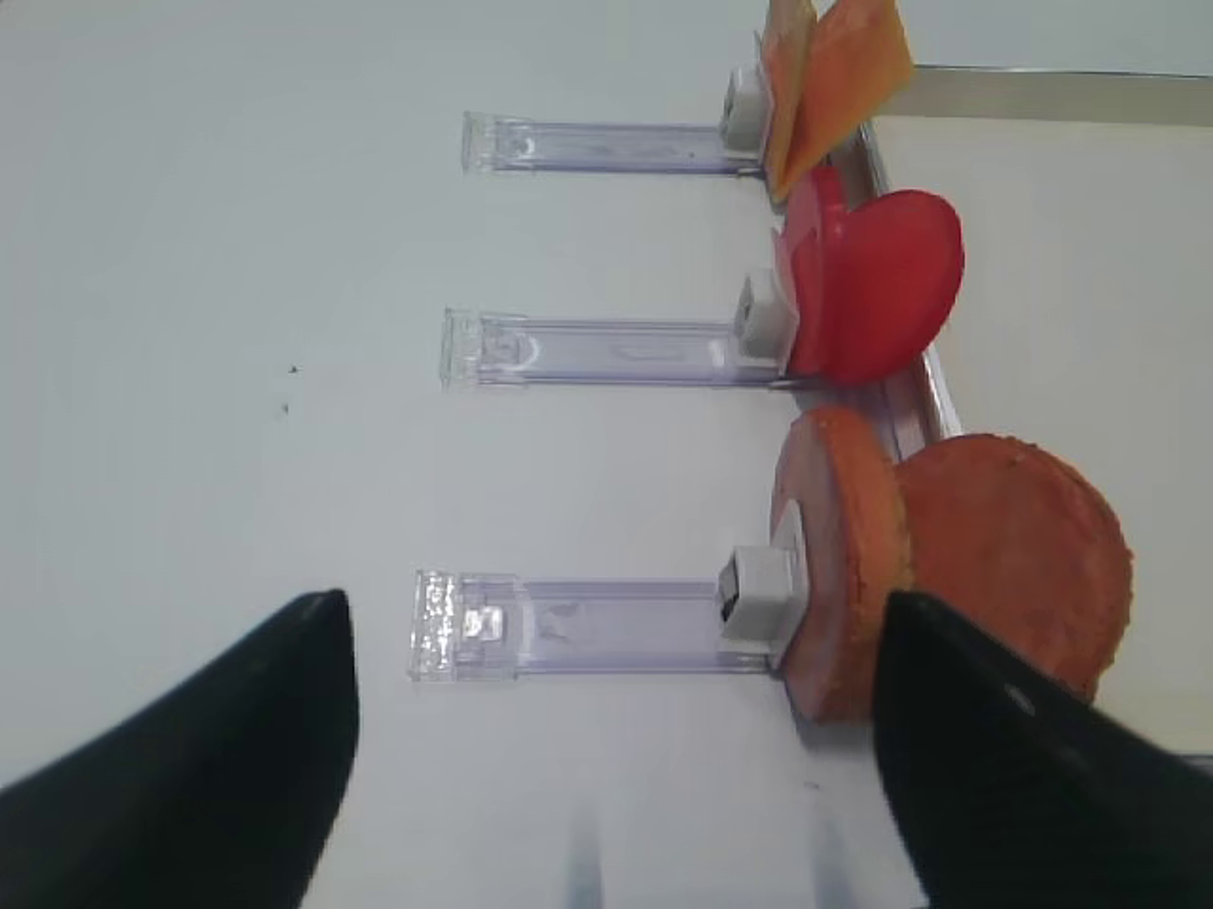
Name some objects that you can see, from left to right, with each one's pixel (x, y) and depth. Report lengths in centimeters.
1. clear plastic rail: [465, 625]; 32.9 cm
2. clear plastic rail: [476, 349]; 40.3 cm
3. clear plastic rail: [491, 142]; 48.2 cm
4. white plastic block: [745, 112]; 45.9 cm
5. white plastic block: [762, 593]; 29.5 cm
6. white plastic block: [764, 320]; 37.7 cm
7. brown round disc: [832, 464]; 26.5 cm
8. orange flat piece: [859, 55]; 41.5 cm
9. red heart-shaped object: [876, 283]; 36.0 cm
10. brown round disc: [1003, 531]; 28.3 cm

